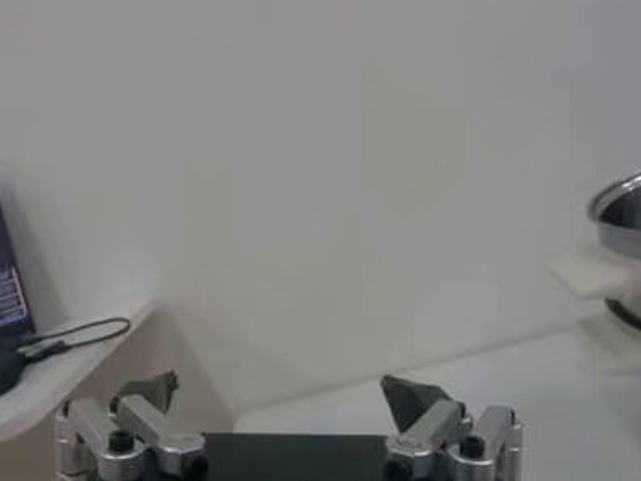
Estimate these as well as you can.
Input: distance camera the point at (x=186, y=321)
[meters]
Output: 0.771
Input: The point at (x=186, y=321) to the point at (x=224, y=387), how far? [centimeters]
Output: 11.6
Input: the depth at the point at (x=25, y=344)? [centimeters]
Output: 66.5
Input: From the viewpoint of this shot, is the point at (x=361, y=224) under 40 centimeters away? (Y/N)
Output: N.
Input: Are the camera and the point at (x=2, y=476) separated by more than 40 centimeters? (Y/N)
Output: Y.
